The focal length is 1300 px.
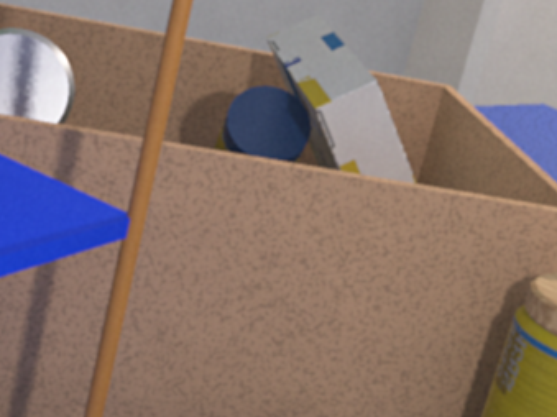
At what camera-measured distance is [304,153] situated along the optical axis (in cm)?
95.0

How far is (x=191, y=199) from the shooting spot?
67.4 centimetres

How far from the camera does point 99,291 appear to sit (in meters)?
0.68

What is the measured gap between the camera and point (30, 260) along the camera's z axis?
0.48 metres

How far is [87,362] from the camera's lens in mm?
698

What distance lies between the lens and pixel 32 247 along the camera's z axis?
0.48 m

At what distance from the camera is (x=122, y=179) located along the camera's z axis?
66.4 centimetres

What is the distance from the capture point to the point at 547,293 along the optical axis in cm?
67.1
